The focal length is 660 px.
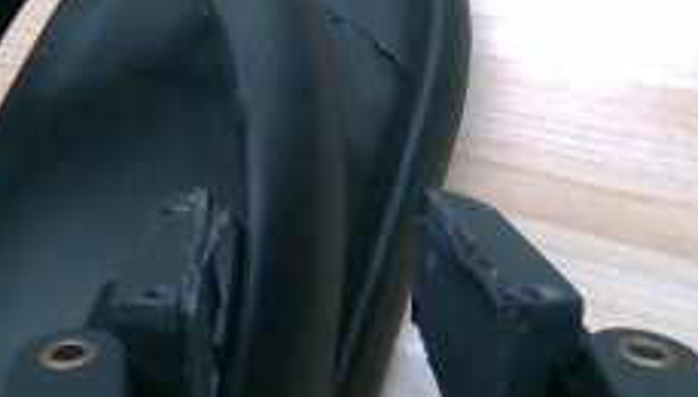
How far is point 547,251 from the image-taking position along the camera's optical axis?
0.161m

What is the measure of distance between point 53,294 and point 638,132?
0.150m

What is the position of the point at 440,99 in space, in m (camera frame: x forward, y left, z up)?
(0.162, -0.021, 0.023)

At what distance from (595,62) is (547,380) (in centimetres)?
13.0

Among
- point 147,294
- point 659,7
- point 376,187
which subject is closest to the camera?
point 147,294

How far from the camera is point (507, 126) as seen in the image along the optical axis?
6.98 inches

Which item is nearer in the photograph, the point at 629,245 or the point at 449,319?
the point at 449,319

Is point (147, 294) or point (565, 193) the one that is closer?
point (147, 294)

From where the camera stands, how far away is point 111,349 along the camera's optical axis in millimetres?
67

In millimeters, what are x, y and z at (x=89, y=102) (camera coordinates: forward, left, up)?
(176, 72, 27)

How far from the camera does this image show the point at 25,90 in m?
0.181

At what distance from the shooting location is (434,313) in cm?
9.7

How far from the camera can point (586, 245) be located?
161 millimetres

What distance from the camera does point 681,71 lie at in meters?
0.183

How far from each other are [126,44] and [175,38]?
0.59 inches

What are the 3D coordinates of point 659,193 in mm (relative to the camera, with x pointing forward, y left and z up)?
(167, -73, 1)

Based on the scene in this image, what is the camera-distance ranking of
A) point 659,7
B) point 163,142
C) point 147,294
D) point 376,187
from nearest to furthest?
point 147,294 → point 376,187 → point 163,142 → point 659,7

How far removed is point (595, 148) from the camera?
17.3cm

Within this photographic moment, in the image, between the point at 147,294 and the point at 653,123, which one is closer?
the point at 147,294

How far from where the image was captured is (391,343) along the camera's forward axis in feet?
0.451

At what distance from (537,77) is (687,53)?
1.52 inches
